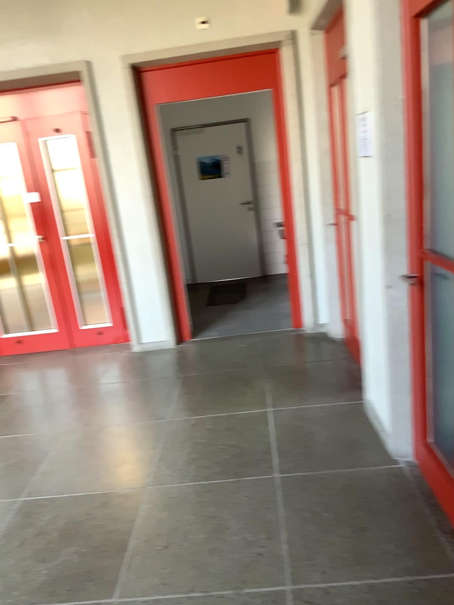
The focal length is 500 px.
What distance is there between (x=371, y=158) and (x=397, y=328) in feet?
2.77

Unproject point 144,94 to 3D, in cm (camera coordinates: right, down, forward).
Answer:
(-67, -165, 410)

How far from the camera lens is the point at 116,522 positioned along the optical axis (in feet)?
7.70

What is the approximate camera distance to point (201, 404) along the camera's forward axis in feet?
11.1

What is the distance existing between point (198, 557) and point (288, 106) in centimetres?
332

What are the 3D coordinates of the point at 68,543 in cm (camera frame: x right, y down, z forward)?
(-71, 111, 225)

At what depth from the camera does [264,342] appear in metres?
4.37

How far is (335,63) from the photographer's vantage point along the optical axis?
3.68 metres

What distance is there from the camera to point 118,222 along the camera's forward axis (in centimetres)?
442

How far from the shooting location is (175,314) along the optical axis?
457 cm

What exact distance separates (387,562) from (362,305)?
1.54m

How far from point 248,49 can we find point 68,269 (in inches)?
97.9

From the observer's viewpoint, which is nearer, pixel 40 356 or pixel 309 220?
pixel 309 220

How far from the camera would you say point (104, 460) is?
9.40ft

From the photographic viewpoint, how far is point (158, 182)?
4.32 m

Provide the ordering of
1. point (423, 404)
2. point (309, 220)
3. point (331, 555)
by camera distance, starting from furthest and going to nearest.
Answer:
1. point (309, 220)
2. point (423, 404)
3. point (331, 555)

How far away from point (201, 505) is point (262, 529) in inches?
13.5

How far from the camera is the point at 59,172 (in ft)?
14.7

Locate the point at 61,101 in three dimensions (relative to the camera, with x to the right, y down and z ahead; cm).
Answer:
(-141, -166, 428)

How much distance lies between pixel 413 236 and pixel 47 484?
2.25 metres

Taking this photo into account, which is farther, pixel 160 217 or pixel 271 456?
pixel 160 217

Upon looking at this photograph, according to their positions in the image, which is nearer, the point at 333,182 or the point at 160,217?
the point at 333,182

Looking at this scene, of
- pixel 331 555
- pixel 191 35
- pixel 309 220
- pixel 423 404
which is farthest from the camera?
pixel 309 220
